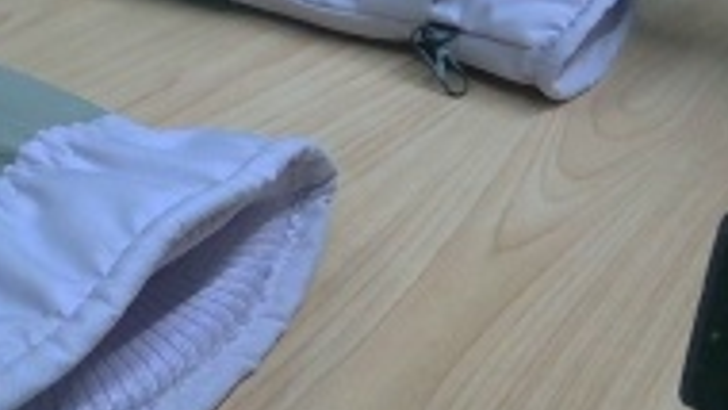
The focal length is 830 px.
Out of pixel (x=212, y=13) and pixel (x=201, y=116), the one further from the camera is pixel (x=212, y=13).
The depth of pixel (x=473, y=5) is 0.291 m.
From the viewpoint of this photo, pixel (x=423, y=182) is 0.246 m away.
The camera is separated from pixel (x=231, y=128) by 0.260 m.
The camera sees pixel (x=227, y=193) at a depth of 0.162 m.
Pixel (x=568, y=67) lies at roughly 0.297 m from the camera.
